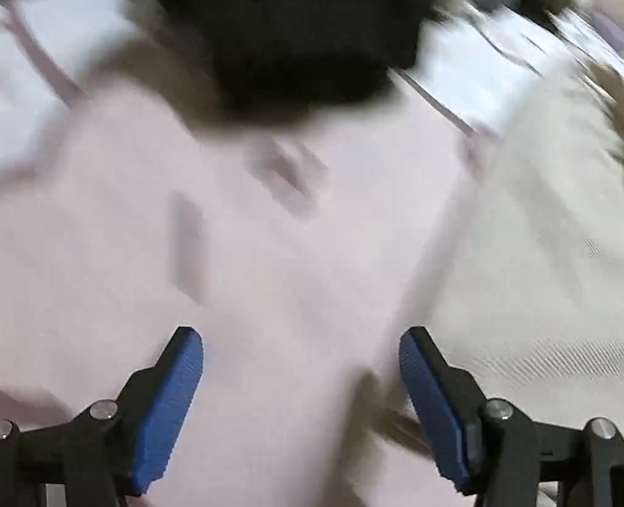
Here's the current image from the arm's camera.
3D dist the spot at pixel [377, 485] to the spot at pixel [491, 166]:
18.8 cm
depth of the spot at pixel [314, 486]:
10.9 cm
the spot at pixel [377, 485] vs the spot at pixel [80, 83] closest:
the spot at pixel [377, 485]
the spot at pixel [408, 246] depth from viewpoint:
16.8 cm
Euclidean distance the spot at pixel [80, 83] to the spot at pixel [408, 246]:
18.0 cm
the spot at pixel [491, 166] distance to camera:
21.3 cm
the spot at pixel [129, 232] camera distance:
13.0 cm
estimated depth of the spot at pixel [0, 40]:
14.8 cm
